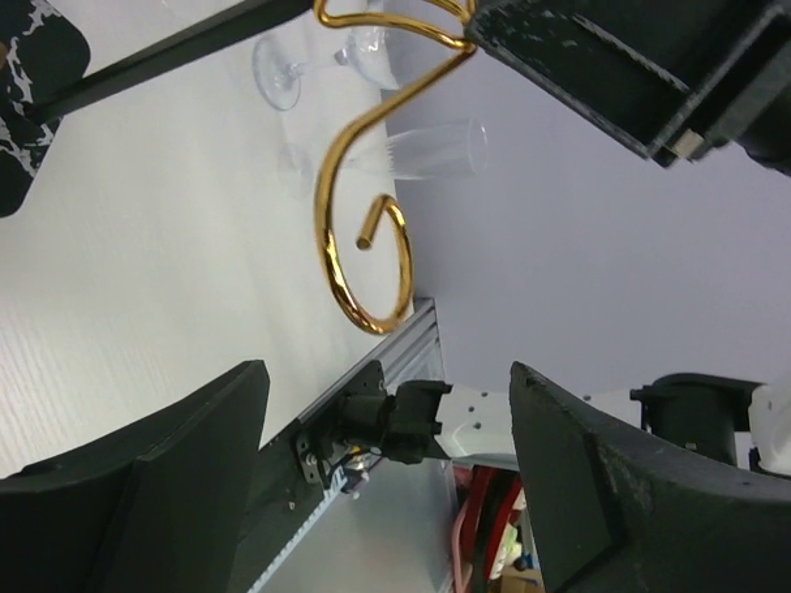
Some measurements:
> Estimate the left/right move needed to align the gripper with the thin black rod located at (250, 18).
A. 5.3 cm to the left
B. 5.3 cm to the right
A
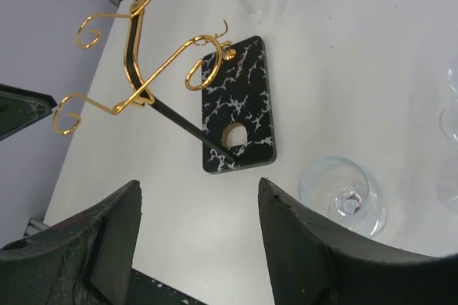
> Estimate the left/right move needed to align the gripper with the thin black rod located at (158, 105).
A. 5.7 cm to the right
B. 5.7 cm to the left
B
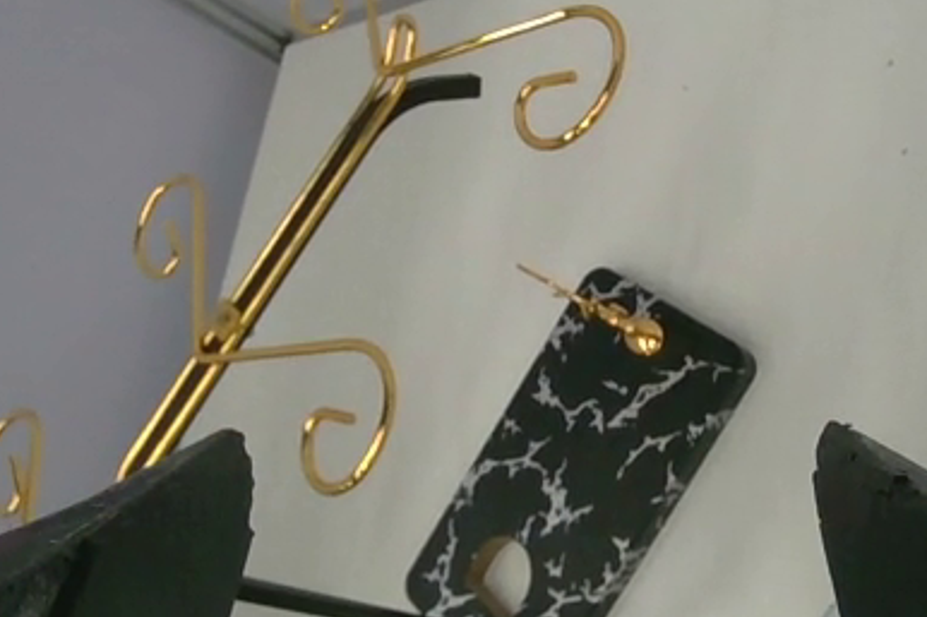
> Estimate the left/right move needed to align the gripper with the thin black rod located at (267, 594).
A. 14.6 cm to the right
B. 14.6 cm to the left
B
